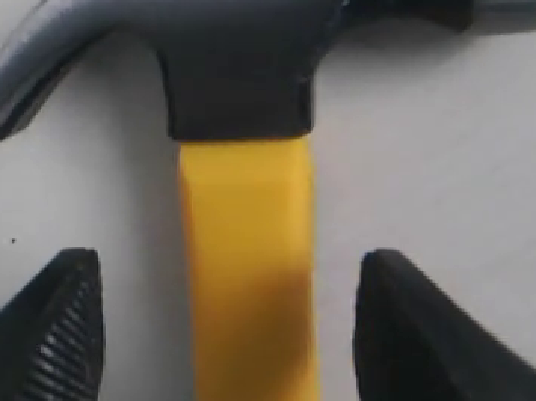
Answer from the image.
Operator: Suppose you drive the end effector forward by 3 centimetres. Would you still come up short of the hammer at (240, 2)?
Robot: No
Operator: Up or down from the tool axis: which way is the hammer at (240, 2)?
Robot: Up
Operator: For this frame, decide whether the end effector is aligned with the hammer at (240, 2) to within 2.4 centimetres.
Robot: No
